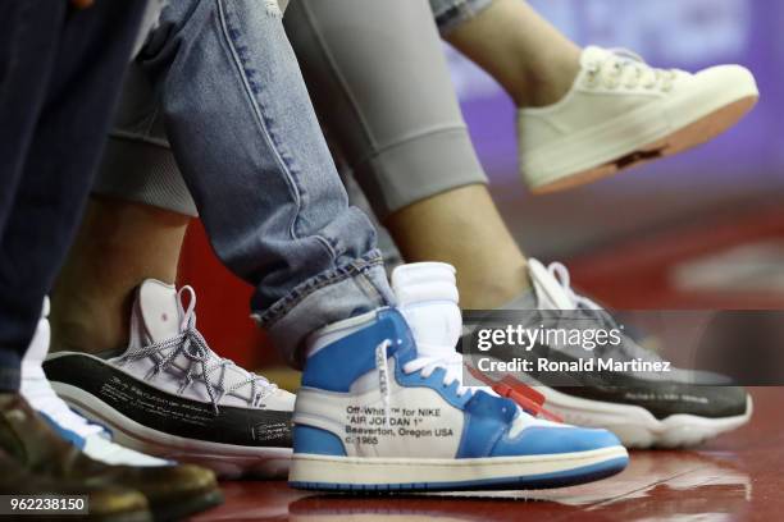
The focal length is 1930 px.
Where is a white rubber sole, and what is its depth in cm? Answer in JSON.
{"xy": [455, 472], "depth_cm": 158.5}
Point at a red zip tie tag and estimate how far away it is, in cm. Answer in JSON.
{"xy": [518, 394], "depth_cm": 165.7}
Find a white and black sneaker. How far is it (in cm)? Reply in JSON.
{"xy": [618, 390], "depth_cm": 207.1}
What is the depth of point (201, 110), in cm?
158.3
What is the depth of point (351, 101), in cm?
196.4
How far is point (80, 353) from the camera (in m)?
1.78
